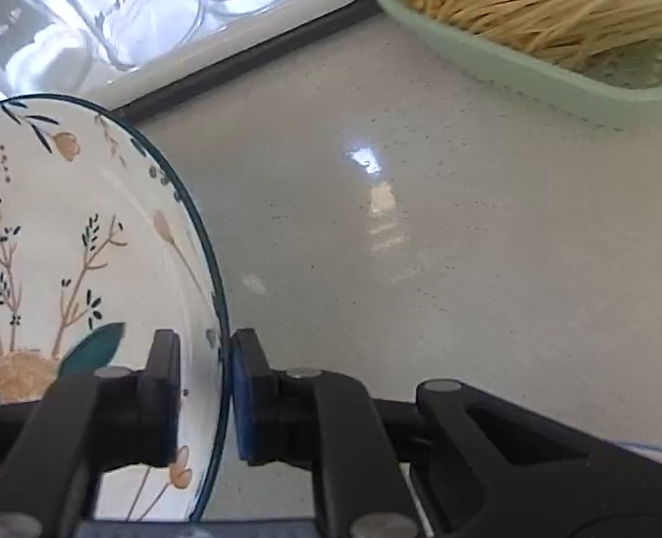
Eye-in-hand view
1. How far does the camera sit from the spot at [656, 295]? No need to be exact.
22cm from the camera.
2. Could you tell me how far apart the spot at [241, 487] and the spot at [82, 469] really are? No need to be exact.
Looks like 18cm.
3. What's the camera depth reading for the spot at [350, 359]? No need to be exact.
25cm, roughly.
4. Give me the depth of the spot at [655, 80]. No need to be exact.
24cm or so.
